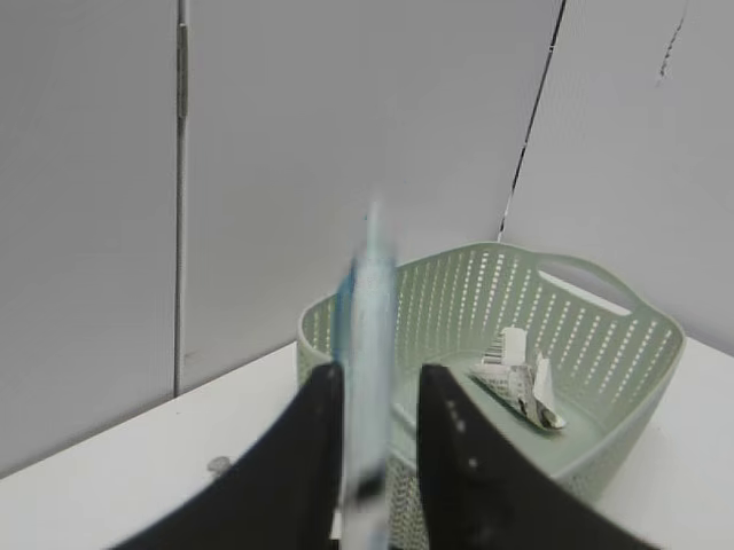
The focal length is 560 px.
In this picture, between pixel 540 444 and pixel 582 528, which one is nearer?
pixel 582 528

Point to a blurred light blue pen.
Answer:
[369, 298]

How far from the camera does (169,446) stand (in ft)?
1.053

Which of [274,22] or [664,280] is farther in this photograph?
[664,280]

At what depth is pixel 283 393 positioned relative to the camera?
14.72 inches

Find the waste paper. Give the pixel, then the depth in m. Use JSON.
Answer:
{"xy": [522, 384], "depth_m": 0.385}

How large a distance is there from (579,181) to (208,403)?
43.0cm

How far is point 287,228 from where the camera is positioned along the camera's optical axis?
37.9 centimetres

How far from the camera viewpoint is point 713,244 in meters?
0.511

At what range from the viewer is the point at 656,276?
55.1cm

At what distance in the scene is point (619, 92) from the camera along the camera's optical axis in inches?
21.30

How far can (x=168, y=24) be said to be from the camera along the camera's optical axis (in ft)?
0.878

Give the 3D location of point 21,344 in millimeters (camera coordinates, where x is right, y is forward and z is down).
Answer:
(-162, 266, 42)

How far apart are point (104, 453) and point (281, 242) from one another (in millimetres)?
160

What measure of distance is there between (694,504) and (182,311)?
1.064 ft

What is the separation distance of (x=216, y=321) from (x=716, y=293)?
442 millimetres

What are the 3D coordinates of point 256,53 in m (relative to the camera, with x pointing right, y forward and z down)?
(-0.061, 0.310, -0.110)

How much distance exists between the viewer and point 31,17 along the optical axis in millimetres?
224

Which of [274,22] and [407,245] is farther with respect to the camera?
[407,245]
